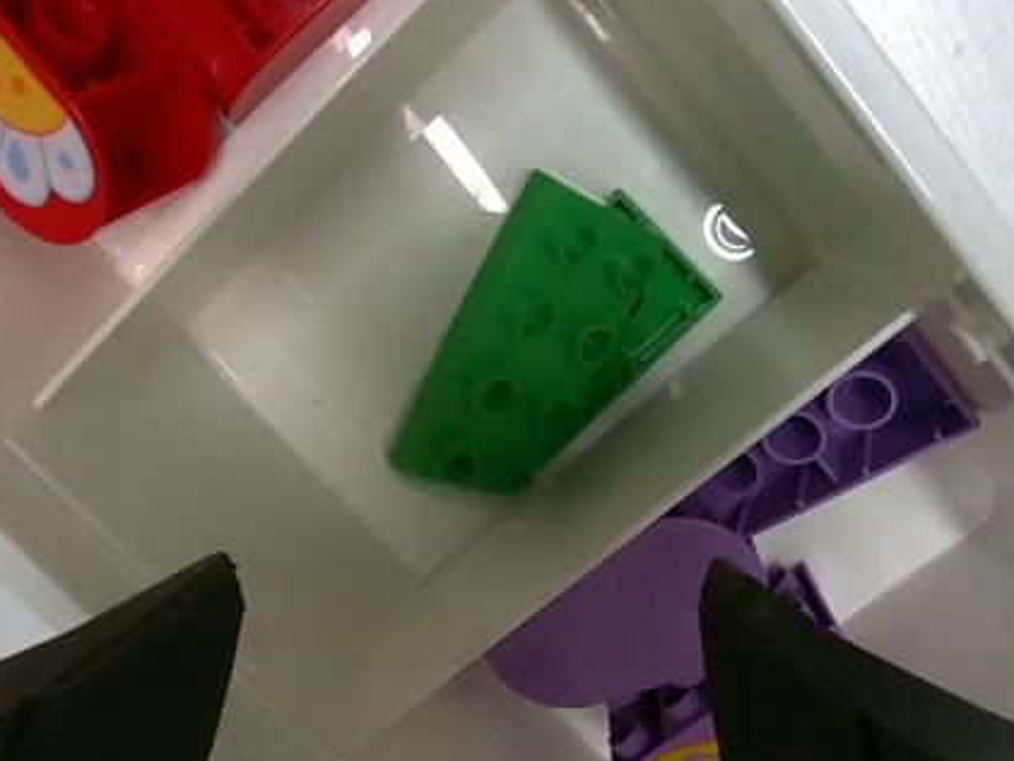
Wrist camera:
**Jaw opening for the lego at (x=584, y=295) (mm)? Just the number.**
39

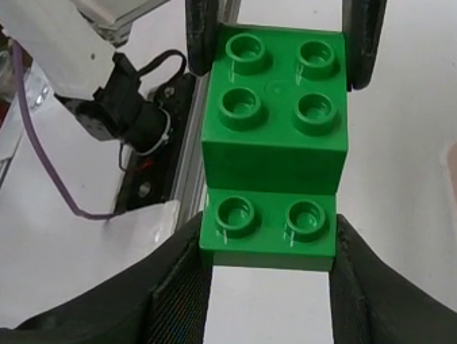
**Jaw opening for the small green brick at (x=249, y=228) (mm)? Just the number.**
18

